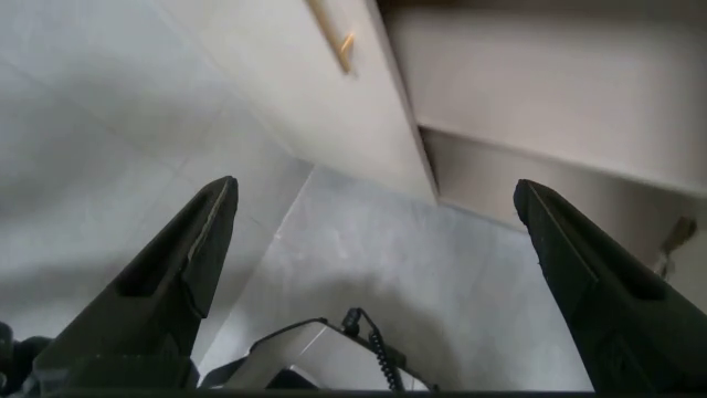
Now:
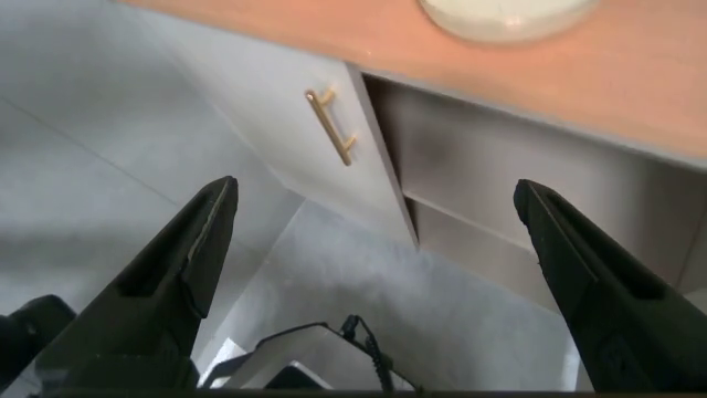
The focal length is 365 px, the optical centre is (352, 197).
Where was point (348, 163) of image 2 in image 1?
[351, 74]
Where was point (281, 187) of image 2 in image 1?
[286, 154]
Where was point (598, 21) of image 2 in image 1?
out of view
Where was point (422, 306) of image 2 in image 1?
[448, 267]
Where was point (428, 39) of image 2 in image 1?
out of view
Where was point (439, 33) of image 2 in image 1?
out of view
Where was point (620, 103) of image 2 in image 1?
out of view
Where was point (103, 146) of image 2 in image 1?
[84, 98]
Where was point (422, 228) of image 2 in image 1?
[441, 179]
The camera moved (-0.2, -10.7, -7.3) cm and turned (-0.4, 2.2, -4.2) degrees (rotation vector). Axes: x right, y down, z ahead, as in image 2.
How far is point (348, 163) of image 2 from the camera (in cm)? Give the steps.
Same point in image 1: (351, 74)
Lens distortion: small
Without the rotation = (351, 74) rotated by (0.4, -2.2, 4.2) degrees = (346, 71)
Parallax in y = 71 - 163 = -92 px
Pixels from centre = 71 - 197 = -126 px
Depth = (focal length * move down - pixels from centre * move ahead) / parallax = (365 * (-10.7) - (-126) * (-7.3)) / (-92) = (-3905.5 - 919.8) / (-92) = -4825.3 / (-92) = 52.4 cm
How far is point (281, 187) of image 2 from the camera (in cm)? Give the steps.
Same point in image 1: (286, 154)
Lens distortion: small
Without the rotation = (286, 154) rotated by (0.4, -2.2, 4.2) degrees = (275, 146)
Parallax in y = 146 - 187 = -41 px
Pixels from centre = 146 - 197 = -51 px
Depth = (focal length * move down - pixels from centre * move ahead) / parallax = (365 * (-10.7) - (-51) * (-7.3)) / (-41) = (-3905.5 - 372.3) / (-41) = -4277.8 / (-41) = 104.3 cm
